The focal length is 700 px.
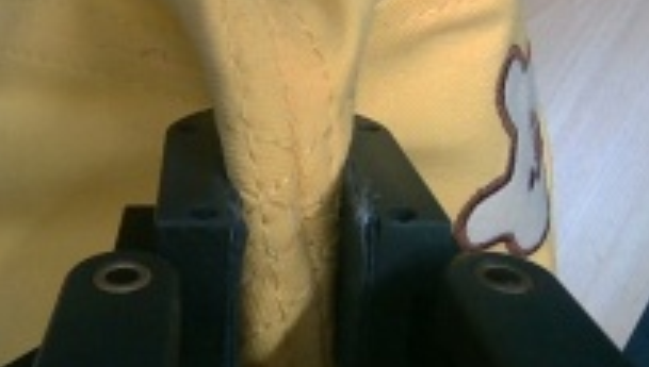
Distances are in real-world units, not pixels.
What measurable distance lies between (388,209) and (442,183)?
0.06 m

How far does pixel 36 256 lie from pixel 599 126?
1.053 ft

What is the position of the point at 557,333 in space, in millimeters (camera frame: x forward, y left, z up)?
(69, -21, -14)

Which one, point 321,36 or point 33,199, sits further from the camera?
point 33,199

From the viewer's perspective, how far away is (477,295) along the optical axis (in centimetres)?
7.4

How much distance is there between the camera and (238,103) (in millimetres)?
88

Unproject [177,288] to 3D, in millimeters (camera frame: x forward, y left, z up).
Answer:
(71, 15, -11)

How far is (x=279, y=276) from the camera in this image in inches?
3.50

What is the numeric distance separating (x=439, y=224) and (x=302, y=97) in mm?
25

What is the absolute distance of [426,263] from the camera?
8.3 centimetres

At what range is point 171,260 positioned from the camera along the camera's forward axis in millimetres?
79

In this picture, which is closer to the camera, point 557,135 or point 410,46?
point 410,46

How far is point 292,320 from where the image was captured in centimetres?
9.0

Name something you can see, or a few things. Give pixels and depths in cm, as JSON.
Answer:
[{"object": "yellow cloth", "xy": [282, 228], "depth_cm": 8.9}]

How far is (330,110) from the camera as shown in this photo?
0.307ft

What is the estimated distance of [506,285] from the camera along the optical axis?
0.252ft

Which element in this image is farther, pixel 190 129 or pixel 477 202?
pixel 477 202
